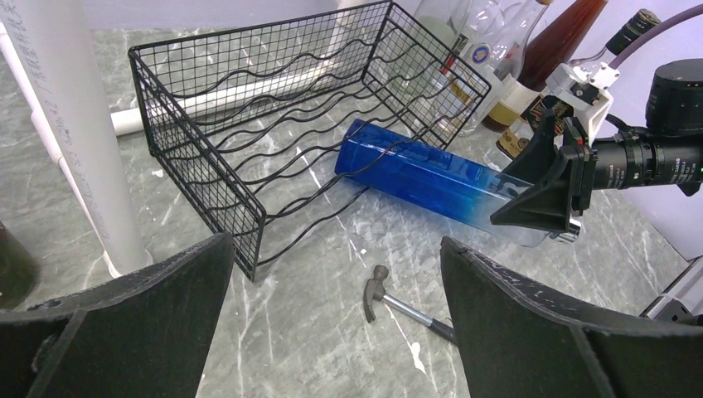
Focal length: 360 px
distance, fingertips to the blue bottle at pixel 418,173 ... 29.5 cm
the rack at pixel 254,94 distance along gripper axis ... 35.7 cm
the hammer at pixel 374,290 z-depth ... 40.4 cm
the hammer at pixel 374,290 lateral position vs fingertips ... 3.2 cm to the right
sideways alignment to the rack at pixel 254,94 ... 13.4 cm to the left
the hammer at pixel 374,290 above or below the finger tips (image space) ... below
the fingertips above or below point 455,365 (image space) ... above
